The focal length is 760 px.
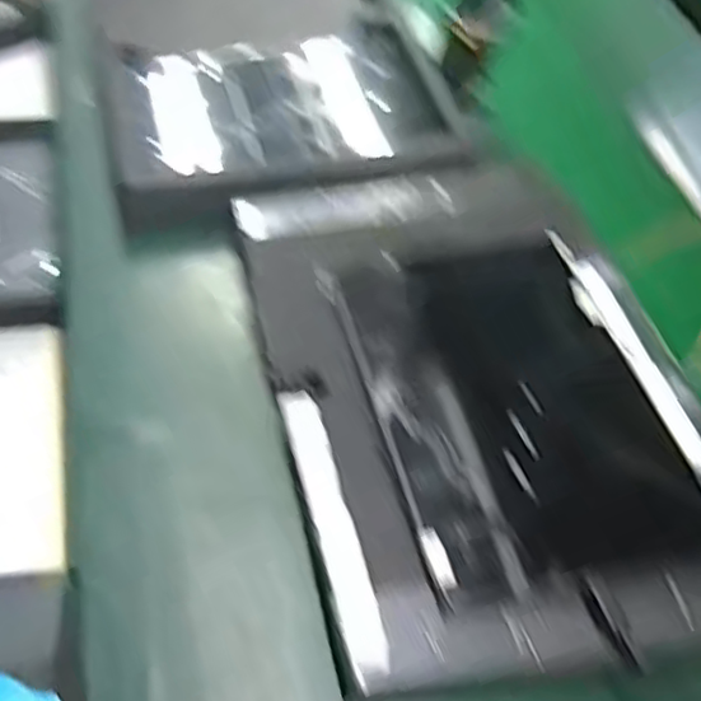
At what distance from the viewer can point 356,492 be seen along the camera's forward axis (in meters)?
0.465

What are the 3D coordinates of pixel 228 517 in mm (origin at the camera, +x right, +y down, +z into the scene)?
(-78, 103, 456)

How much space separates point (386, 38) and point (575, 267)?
0.319 m

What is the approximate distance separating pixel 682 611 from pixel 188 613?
26.7 cm

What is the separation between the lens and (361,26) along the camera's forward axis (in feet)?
2.553

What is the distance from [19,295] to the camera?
66.1 cm

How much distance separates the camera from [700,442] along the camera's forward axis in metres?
0.491

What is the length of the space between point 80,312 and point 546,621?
1.459ft

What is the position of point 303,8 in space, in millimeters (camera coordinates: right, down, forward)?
(-64, -378, 891)

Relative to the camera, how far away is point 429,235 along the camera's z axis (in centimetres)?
60.8

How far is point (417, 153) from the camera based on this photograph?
65.3 cm

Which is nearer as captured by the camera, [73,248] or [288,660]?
[288,660]

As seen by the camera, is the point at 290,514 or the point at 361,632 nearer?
the point at 361,632

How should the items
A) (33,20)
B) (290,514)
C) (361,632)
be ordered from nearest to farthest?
(361,632)
(290,514)
(33,20)

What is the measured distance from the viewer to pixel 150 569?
43.6 centimetres

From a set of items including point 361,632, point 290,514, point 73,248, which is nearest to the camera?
point 361,632

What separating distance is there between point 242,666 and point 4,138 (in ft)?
2.157

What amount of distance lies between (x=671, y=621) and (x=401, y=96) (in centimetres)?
49.9

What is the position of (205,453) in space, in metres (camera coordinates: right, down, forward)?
(-0.095, 0.067, 0.474)

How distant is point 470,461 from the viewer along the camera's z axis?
19.04 inches

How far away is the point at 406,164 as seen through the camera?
0.646m

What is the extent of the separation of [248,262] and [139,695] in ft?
1.035
